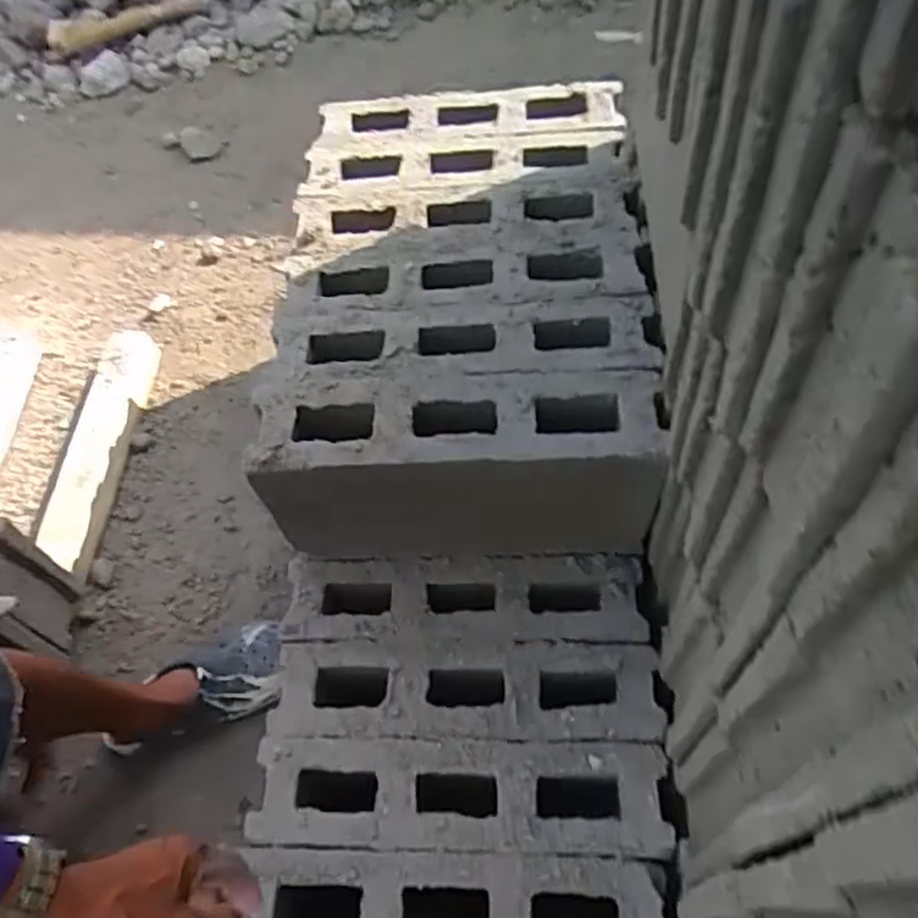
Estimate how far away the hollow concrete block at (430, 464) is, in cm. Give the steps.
Endpoints: (246, 469), (667, 458)
Actual size: about 44.2 cm
Apparent size = sqrt((667 - 246)^2 + (469 - 458)^2) = 421 px
Focal length: about 740 px
Distance from the camera = focal length * actual size / apparent size = 740 * 44.2 / 421 = 77.7 cm
